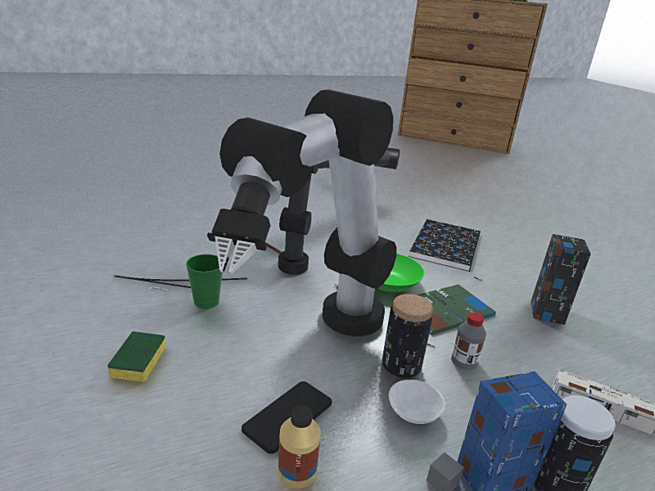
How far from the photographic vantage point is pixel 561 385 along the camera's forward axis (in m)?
0.92

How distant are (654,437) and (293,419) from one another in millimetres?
654

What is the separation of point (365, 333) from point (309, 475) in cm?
38.0

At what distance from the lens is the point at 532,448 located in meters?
0.71

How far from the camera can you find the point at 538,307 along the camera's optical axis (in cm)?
116.1

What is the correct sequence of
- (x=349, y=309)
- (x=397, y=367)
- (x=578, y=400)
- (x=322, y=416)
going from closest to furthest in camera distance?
(x=578, y=400) < (x=322, y=416) < (x=397, y=367) < (x=349, y=309)

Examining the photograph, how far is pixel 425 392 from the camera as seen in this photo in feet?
2.97

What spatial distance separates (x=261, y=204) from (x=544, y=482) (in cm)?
59.2

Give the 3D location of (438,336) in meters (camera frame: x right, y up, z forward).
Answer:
(0.241, -0.198, 1.084)

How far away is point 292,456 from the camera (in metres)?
0.70

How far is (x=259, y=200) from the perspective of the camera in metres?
0.76

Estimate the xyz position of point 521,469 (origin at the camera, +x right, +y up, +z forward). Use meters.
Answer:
(0.281, -0.325, 0.724)

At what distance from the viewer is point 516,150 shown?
2.50m

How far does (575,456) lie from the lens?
693 mm

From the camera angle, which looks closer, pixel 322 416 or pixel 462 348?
pixel 322 416

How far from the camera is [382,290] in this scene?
1232 mm

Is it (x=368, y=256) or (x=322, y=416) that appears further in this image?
(x=368, y=256)

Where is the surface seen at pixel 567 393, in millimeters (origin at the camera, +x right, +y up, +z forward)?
(445, -274, 924)

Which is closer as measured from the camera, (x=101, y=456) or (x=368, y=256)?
(x=101, y=456)

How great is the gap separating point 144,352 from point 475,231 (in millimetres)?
1039

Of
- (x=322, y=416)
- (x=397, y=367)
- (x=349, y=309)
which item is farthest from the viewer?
(x=349, y=309)

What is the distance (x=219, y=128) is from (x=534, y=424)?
6.845 ft

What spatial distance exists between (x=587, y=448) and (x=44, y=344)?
94.6 centimetres
